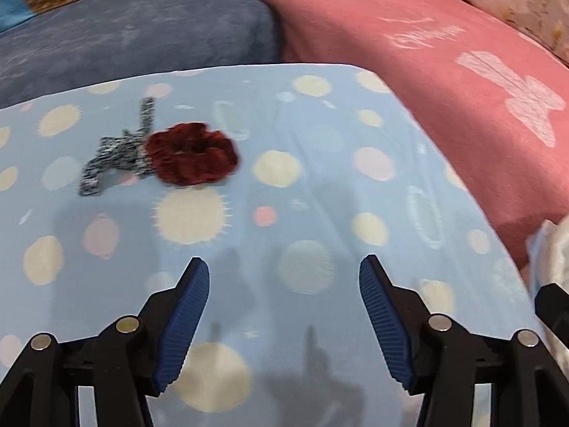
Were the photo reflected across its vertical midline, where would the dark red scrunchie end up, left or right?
right
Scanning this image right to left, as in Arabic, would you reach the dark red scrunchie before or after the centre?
after
